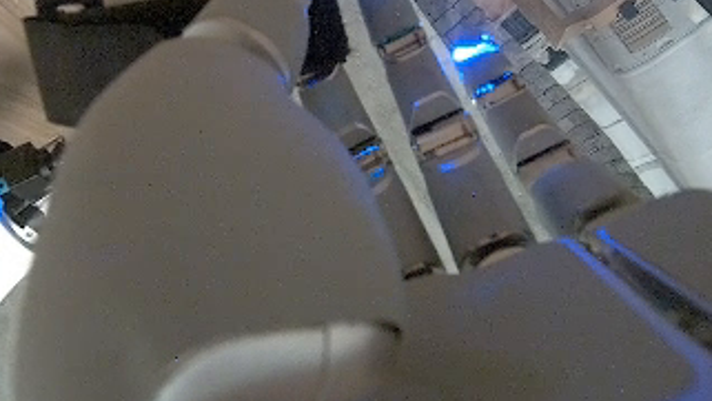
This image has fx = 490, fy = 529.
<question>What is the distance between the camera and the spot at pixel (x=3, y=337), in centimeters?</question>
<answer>I'd say 72.7 centimeters.</answer>
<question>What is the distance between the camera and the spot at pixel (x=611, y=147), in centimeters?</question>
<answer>I'd say 75.0 centimeters.</answer>
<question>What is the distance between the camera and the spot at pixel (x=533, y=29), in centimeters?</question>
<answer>I'd say 70.1 centimeters.</answer>
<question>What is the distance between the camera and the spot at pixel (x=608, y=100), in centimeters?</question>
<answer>I'd say 69.3 centimeters.</answer>
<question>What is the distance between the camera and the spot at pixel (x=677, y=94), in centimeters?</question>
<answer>I'd say 61.4 centimeters.</answer>
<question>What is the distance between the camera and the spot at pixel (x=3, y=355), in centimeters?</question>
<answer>I'd say 72.6 centimeters.</answer>
